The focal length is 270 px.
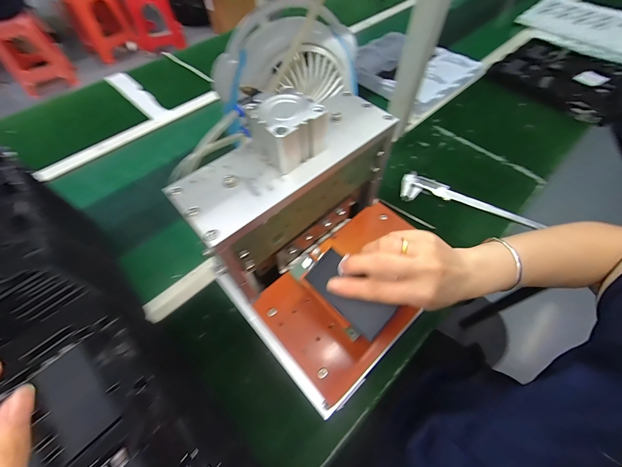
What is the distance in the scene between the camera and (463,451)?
0.740 feet

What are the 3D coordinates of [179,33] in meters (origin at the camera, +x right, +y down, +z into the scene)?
(-1.099, -1.666, 2.232)

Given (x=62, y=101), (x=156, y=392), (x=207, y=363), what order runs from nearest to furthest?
(x=156, y=392) → (x=207, y=363) → (x=62, y=101)

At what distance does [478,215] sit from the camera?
0.521 metres

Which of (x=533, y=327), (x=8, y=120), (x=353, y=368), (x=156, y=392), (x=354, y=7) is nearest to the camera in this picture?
(x=156, y=392)

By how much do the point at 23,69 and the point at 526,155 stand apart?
2.988m

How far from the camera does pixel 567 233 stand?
0.292 meters

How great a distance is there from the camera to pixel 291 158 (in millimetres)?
233

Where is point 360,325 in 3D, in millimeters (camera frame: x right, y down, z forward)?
(54, 102, 297)

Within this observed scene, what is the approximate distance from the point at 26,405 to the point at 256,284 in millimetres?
211

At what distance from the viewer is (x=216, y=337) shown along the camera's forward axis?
15.97 inches

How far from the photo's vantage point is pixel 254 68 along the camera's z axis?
0.431 meters

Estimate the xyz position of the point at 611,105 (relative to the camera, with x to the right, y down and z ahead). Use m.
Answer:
(0.652, -0.277, 0.580)

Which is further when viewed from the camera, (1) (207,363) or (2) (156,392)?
(1) (207,363)

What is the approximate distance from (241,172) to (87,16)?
273.8cm

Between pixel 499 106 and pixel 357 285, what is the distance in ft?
2.522

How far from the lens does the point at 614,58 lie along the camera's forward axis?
84.3 centimetres

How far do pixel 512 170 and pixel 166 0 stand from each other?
2671 millimetres

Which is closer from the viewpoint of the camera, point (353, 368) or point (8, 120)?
point (353, 368)

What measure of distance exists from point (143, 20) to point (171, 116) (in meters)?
2.203

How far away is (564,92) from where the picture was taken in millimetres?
713

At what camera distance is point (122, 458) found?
21.5 cm

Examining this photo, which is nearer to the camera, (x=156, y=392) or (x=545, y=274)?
(x=156, y=392)
